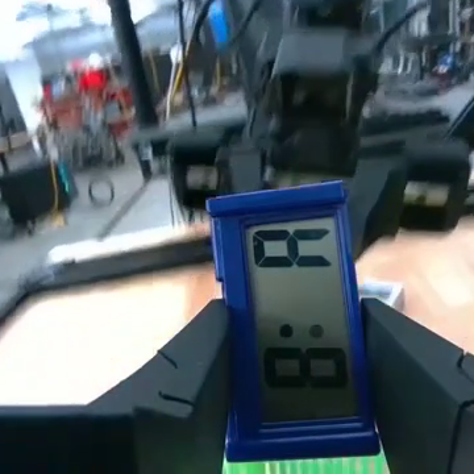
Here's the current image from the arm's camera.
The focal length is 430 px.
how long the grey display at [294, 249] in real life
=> Around 4.2 cm
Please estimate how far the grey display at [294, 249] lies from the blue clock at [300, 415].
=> Around 3.5 cm
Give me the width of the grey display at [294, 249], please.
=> Around 2.0 cm
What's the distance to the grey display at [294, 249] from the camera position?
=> Around 9.5 cm
